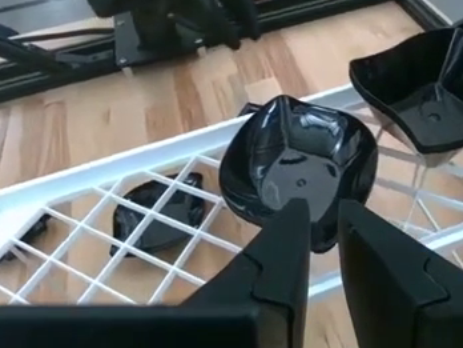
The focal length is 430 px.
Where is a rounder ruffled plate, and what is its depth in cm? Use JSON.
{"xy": [296, 160], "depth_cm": 23.9}
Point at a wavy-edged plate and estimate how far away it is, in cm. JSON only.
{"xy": [446, 87], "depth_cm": 28.2}
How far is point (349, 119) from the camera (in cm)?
24.9
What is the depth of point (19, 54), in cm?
55.1
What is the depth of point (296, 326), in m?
0.067
